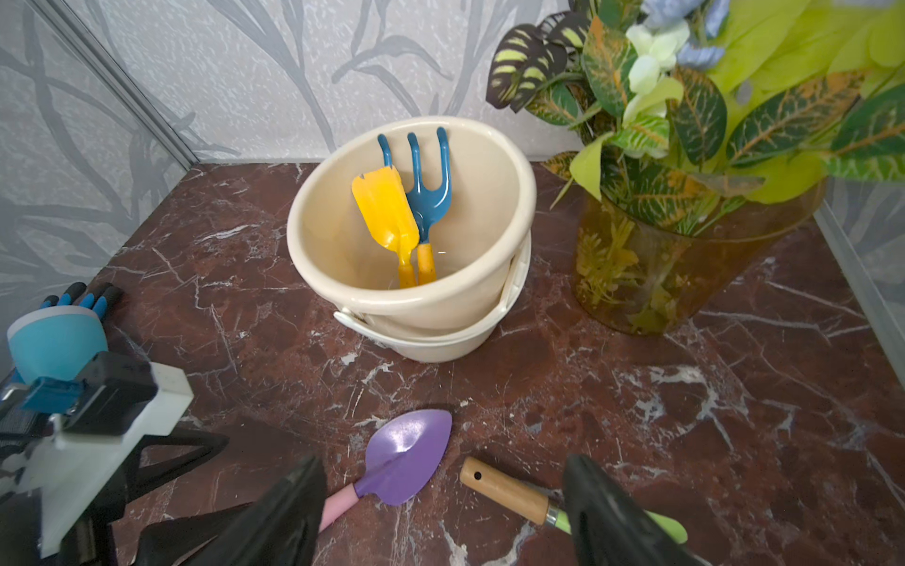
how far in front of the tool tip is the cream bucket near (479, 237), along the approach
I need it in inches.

13.0 inches

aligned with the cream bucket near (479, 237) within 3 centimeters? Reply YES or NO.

NO

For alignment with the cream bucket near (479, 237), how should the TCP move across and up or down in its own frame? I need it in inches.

right: 1.7 inches; down: 1.7 inches

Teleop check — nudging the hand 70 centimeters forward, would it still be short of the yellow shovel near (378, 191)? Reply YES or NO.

NO

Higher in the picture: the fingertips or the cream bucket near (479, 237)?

the cream bucket near (479, 237)

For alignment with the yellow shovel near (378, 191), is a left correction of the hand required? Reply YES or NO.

YES

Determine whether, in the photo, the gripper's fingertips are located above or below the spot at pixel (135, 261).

below

